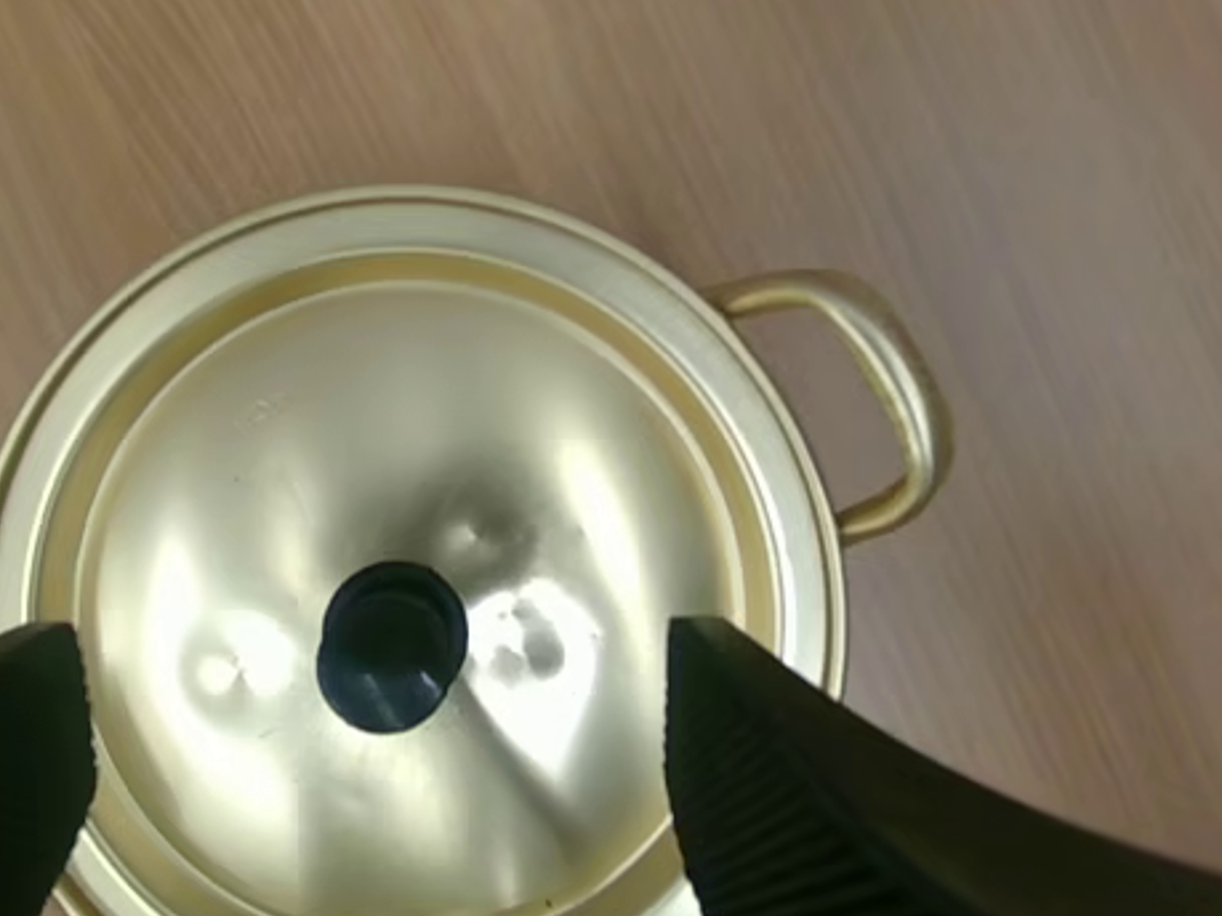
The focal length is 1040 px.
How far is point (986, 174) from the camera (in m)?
0.270
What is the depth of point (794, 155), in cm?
27.0
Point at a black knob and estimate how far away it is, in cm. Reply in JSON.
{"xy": [392, 645], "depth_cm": 16.6}
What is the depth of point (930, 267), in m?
0.270
